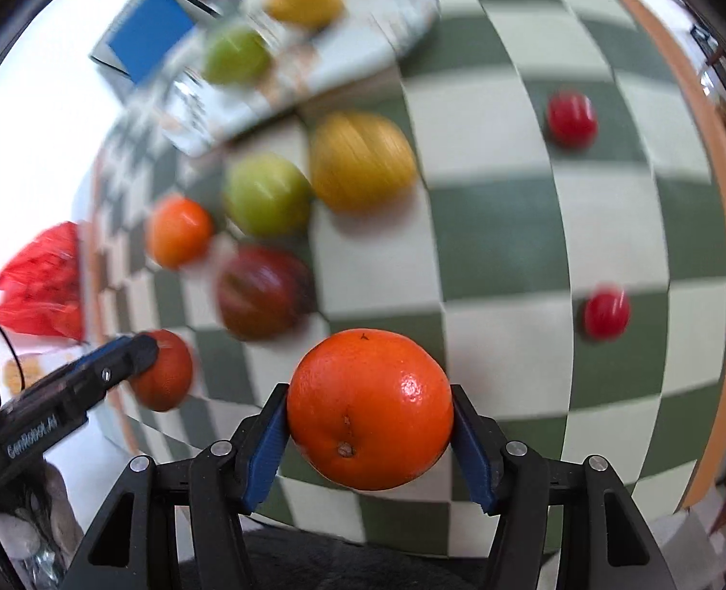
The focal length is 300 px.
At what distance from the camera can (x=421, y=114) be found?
0.17 meters

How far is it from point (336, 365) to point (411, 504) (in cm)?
18.1

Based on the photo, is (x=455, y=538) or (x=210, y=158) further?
(x=210, y=158)

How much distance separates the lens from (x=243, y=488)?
58 millimetres

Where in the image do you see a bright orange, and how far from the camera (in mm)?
(369, 414), 80 mm

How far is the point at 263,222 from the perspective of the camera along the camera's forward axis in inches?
6.93

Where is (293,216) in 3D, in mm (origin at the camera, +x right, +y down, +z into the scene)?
(-44, -51, 183)

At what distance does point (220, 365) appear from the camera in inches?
9.98

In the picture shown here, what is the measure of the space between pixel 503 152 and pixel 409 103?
7.0 cm

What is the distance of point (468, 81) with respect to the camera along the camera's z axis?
0.15 metres

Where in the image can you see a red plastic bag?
(43, 285)

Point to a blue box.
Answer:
(148, 32)

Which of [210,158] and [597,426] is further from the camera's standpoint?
[210,158]

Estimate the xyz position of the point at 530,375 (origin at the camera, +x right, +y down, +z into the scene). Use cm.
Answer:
(10.2, 4.8, 15.5)

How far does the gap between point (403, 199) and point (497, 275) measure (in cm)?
7.3

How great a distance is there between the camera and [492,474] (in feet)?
0.20

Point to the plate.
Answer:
[350, 49]

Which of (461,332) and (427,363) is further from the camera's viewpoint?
(461,332)

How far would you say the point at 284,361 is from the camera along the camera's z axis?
222 millimetres

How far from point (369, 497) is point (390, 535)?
5.0 centimetres

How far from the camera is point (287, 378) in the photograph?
0.22 metres
